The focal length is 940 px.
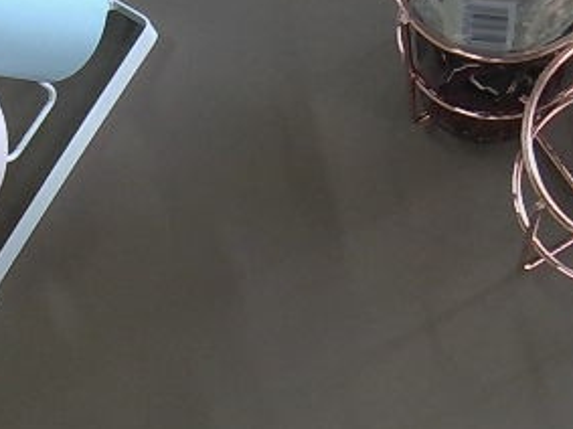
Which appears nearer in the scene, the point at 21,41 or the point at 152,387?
the point at 21,41

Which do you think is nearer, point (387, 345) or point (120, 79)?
point (387, 345)

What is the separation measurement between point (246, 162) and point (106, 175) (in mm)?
73

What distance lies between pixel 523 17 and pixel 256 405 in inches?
8.58

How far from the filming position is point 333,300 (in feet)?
1.480

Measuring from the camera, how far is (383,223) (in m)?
0.457

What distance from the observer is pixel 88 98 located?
498 millimetres

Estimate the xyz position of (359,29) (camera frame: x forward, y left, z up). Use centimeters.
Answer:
(48.5, -3.6, 9.2)

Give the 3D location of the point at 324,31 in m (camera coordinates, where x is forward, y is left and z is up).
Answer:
(0.488, -0.019, 0.092)

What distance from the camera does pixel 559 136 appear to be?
453 millimetres

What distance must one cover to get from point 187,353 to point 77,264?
0.245 ft

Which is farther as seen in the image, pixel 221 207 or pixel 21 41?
pixel 221 207

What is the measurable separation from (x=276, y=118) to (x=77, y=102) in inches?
4.16

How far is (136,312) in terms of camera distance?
46.6cm

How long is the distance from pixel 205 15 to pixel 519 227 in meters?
0.195

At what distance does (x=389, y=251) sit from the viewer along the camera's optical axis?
0.453 meters

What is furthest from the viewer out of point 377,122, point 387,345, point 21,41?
point 377,122

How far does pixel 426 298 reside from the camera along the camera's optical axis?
0.444 m

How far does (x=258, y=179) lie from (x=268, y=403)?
112mm

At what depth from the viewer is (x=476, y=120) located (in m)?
0.423

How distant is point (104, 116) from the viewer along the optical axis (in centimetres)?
49.4

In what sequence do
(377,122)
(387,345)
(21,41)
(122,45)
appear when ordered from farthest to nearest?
(122,45)
(377,122)
(387,345)
(21,41)

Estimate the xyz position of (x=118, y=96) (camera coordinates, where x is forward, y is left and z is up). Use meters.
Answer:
(0.496, 0.087, 0.061)
